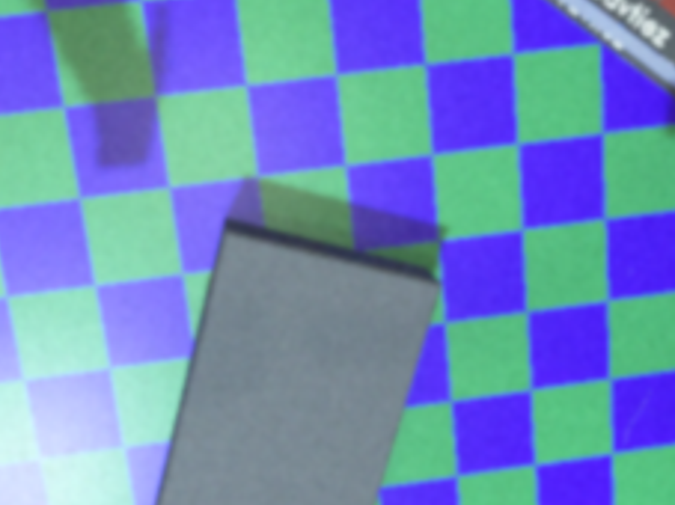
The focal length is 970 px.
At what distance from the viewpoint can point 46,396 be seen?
0.230 metres

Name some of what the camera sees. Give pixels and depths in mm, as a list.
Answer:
- box [275,461]: 219 mm

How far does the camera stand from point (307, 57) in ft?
0.733

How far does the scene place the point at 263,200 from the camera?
0.228m

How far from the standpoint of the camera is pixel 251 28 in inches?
8.69
